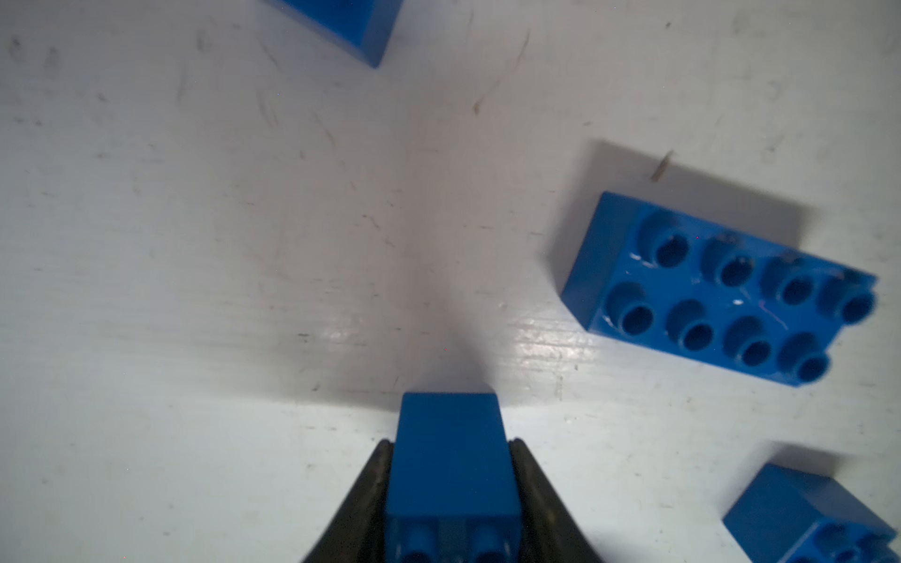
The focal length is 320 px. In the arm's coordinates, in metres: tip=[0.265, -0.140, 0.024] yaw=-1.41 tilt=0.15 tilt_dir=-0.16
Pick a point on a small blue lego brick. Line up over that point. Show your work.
Small blue lego brick: at (451, 462)
Going straight down, the gripper lands at: (448, 453)
Error right in the image: about -0.001 m
Error up in the image: about 0.009 m, after correcting for the viewing angle (in raw pixels, the point is below the landing spot)
Image right, in the arm's axes = (cos(yaw), sin(yaw)) = (cos(-1.41), sin(-1.41)) = (0.160, -0.987)
Image up, in the arm's axes = (-sin(yaw), cos(yaw)) = (0.987, 0.160)
Move = error right * image right + error up * image up = -0.001 * (0.160, -0.987) + 0.009 * (0.987, 0.160) = (0.009, 0.002) m
Target = tip + move = (0.265, -0.140) + (0.009, 0.002) = (0.274, -0.138) m
Length of the move = sqrt(0.009^2 + 0.002^2) = 0.009 m
Lined up already (within 0.02 m)? 0.009 < 0.02, so yes
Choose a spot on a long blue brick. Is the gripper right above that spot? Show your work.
Long blue brick: at (721, 288)
Going straight down, the gripper lands at: (448, 453)
Error right in the image: about 0.061 m
Error up in the image: about 0.053 m
Image right, in the arm's axes = (cos(yaw), sin(yaw)) = (cos(-1.41), sin(-1.41)) = (0.160, -0.987)
Image up, in the arm's axes = (-sin(yaw), cos(yaw)) = (0.987, 0.160)
Move = error right * image right + error up * image up = 0.061 * (0.160, -0.987) + 0.053 * (0.987, 0.160) = (0.062, -0.052) m
Target = tip + move = (0.265, -0.140) + (0.062, -0.052) = (0.327, -0.192) m
Length of the move = sqrt(0.062^2 + (-0.052)^2) = 0.081 m
Lined up (within 0.02 m)? 0.081 >= 0.02, so no
